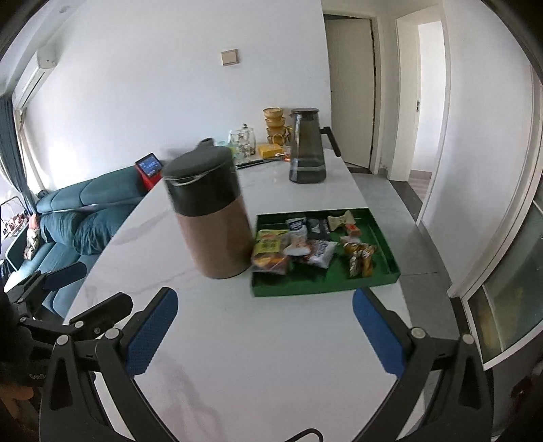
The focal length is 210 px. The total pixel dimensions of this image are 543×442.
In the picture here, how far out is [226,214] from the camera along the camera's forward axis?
0.35m

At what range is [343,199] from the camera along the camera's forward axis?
1.976ft

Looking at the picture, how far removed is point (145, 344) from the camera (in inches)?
2.82

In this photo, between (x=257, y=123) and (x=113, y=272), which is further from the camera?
(x=257, y=123)

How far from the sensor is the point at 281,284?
1.306 feet

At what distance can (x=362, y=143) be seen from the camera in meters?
2.17

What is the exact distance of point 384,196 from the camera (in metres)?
1.88

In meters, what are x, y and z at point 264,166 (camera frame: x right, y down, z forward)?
(-0.006, -0.247, 0.822)

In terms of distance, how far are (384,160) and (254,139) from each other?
1953 millimetres

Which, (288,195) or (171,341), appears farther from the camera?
(288,195)

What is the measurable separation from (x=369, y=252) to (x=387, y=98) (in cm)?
219.6

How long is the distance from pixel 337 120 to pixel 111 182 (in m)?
2.26

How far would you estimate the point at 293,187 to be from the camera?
2.218 ft

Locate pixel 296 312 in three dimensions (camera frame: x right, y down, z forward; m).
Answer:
(0.055, 0.152, 0.351)

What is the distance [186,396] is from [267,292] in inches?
9.60

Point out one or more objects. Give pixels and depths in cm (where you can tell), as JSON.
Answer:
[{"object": "black lid", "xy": [212, 211], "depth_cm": 32.9}, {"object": "dark glass pitcher", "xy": [307, 146]}, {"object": "yellow-orange packet", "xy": [270, 253], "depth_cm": 38.4}, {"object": "green tray", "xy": [322, 289], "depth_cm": 36.5}]

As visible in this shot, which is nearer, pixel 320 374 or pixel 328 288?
pixel 320 374

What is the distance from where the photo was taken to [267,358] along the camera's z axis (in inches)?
11.43
